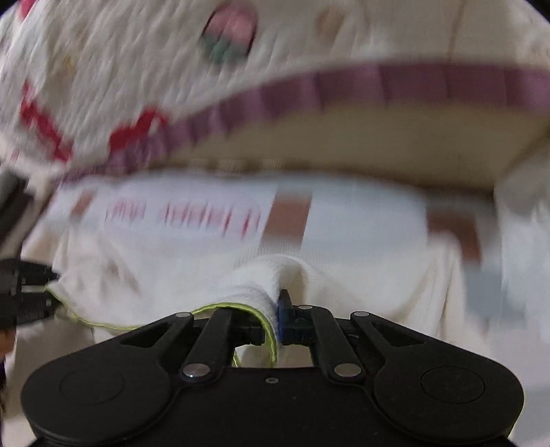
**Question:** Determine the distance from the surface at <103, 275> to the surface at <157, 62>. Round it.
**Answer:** About 27 centimeters.

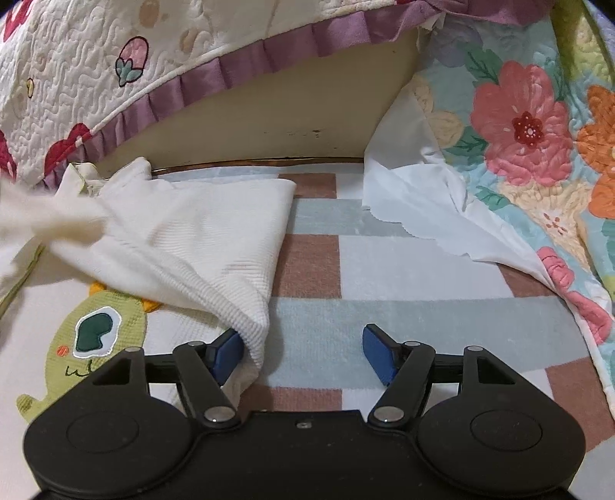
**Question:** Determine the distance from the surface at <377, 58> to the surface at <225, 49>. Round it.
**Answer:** About 18 centimeters.

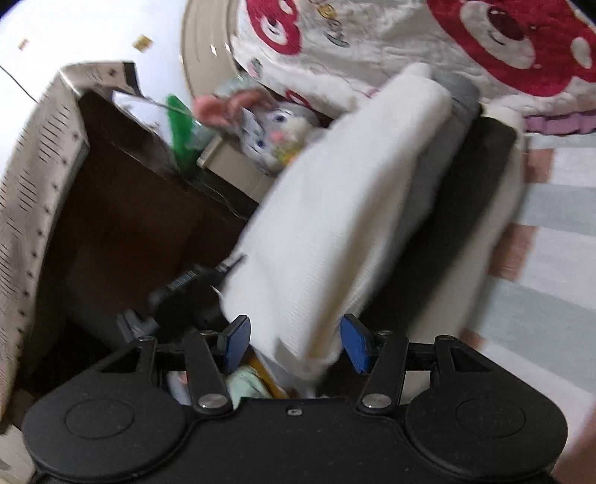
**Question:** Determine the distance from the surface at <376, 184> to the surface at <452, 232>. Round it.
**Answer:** About 9 centimeters.

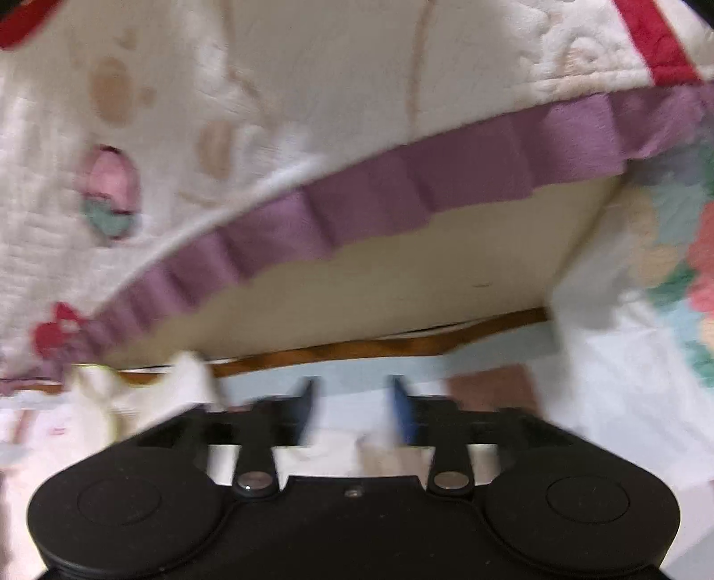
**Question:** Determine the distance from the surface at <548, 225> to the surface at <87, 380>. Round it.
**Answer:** About 43 centimeters.

